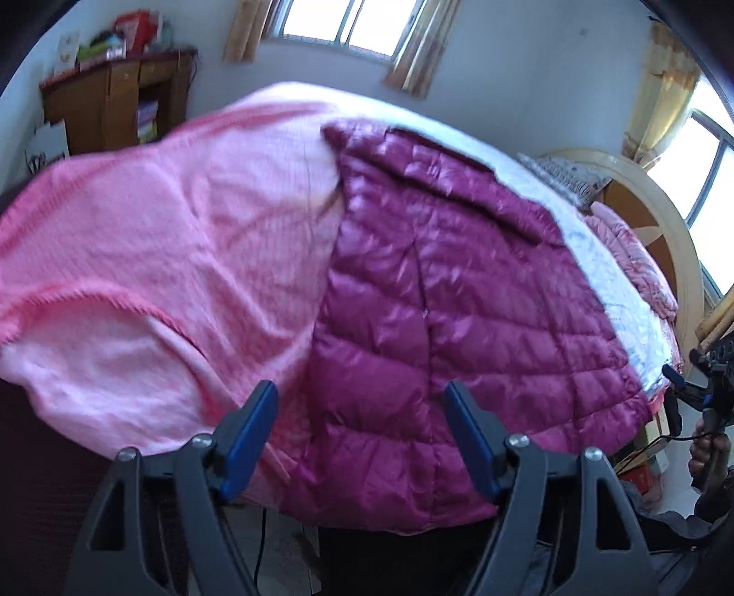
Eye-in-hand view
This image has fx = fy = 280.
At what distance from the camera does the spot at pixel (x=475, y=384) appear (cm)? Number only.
16.8
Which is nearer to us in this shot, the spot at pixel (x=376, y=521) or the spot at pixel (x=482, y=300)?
spot at pixel (x=376, y=521)
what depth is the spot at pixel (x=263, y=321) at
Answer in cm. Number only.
15.5
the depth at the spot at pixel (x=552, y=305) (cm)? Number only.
25.2
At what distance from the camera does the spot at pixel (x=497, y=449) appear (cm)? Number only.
6.9
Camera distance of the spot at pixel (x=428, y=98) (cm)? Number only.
172.8
